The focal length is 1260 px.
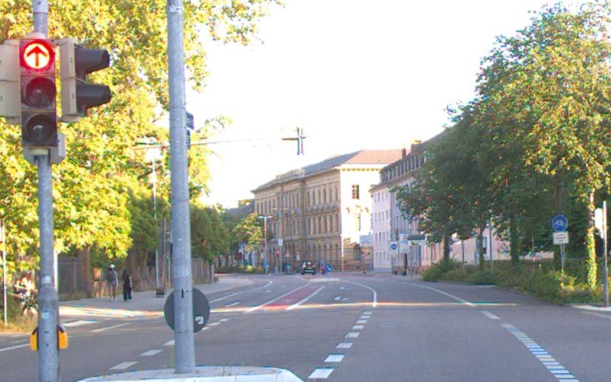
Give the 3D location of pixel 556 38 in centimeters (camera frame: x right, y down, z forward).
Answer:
(874, -510, 4345)

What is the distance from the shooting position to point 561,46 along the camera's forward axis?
1684 inches

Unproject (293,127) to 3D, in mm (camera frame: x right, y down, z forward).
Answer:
(-365, -1970, 42075)

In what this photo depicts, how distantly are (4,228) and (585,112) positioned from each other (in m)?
18.6

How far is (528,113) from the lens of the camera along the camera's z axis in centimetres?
4520

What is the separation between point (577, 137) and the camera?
42.6m

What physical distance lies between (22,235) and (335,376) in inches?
917

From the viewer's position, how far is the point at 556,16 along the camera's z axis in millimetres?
51887

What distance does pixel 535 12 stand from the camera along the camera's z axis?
49.5 meters

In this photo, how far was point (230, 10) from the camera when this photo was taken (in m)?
43.5

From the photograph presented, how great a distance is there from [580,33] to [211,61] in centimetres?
1227

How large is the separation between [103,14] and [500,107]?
1315cm

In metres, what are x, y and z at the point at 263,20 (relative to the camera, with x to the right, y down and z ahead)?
(-1.37, -5.45, 43.04)

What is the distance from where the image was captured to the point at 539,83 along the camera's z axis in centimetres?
4269

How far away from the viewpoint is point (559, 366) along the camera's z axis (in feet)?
59.9

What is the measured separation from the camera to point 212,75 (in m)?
40.3
